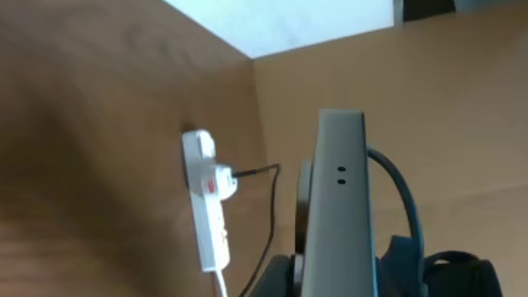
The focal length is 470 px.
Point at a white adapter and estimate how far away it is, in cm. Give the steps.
Pixel: (211, 181)
Edge pixels: (203, 130), (225, 266)
Size in the image = sqrt((225 - 203)^2 + (266 - 130)^2) = 138 px
Actual size ≈ 20.8 cm
Depth = focal length * actual size / size in the image = 470 * 20.8 / 138 = 70.8 cm
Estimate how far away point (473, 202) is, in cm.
101.8
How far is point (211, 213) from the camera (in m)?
0.692
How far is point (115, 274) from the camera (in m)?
0.484
